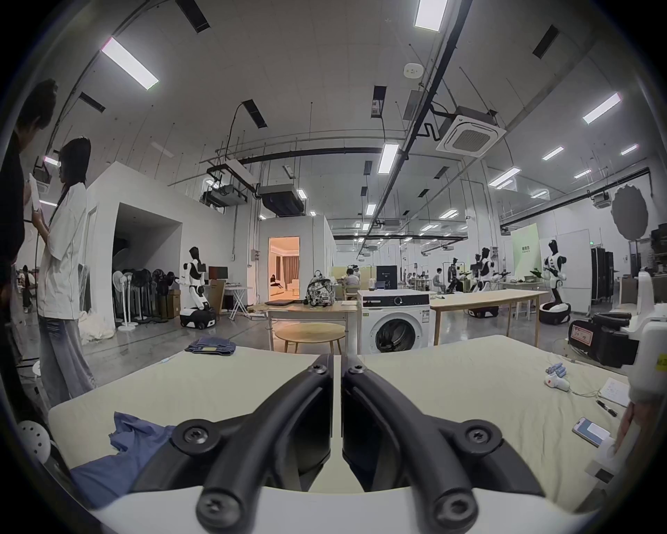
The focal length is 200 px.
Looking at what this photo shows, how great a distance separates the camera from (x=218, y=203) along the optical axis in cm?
546.9

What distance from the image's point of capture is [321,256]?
21.571ft

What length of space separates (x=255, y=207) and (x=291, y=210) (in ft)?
4.451

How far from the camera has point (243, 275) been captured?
5857mm

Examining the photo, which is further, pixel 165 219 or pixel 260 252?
pixel 260 252

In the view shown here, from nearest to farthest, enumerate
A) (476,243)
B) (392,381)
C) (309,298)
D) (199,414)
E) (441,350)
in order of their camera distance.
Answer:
(199,414), (392,381), (441,350), (309,298), (476,243)

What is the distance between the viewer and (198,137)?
14.404ft

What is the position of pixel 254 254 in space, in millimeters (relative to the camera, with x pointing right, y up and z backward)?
(-2683, 441, -6374)

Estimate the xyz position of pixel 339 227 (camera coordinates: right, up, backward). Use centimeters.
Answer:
(25.6, 178.4, -876.1)

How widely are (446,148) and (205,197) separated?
6.413 m

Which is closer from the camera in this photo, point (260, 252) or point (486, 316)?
point (486, 316)

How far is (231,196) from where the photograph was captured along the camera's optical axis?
17.003 feet

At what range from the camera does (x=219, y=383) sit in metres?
0.616

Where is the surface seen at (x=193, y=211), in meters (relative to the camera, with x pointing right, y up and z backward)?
(-3.810, 1.531, -4.359)

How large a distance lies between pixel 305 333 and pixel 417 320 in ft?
3.488

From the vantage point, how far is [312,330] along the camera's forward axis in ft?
6.624

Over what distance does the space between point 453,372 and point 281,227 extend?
22.056 ft

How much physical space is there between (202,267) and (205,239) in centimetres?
212.2

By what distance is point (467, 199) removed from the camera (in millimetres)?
5859

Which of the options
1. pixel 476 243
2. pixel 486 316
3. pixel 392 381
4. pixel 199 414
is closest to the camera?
pixel 199 414

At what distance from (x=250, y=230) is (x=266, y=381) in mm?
6162

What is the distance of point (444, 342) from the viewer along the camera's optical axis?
2.571 m

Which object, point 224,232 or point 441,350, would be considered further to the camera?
point 224,232
